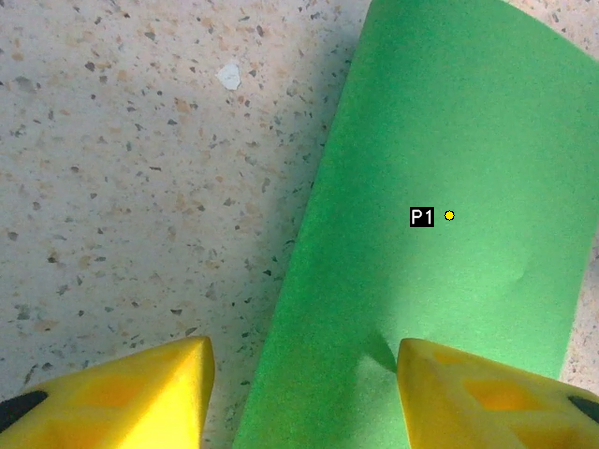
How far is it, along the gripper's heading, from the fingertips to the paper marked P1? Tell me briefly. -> Around 2.4 centimetres to go.
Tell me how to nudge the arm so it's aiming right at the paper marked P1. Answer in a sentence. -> Slide 4.0 centimetres to the right and 2.9 centimetres up.
